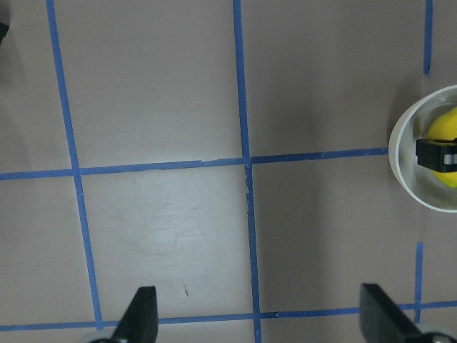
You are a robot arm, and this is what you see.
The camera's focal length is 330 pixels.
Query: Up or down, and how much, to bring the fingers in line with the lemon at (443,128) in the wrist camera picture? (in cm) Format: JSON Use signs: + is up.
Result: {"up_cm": 8.3}
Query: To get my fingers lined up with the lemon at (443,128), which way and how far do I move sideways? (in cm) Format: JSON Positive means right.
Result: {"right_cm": 23.9}
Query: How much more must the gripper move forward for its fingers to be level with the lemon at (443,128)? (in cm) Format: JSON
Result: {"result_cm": 24.4}
